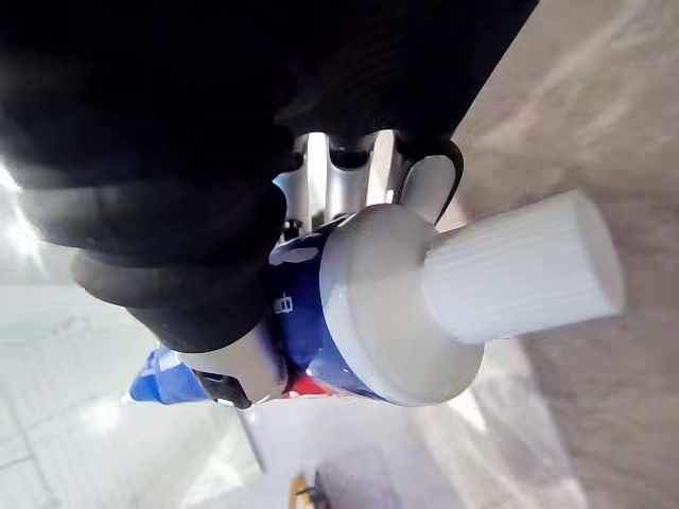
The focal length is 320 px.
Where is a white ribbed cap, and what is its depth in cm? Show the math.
Location: (534, 267)
Edge pixels: (505, 213), (535, 330)
Size in pixels = √((535 − 505)² + (330 − 213)²) = 121 px
Actual size ≈ 2.6 cm
Depth = focal length × actual size / size in pixels = 320 × 2.6 / 121 = 6.9 cm
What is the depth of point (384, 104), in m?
0.07
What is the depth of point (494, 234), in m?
0.07
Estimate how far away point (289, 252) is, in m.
0.09
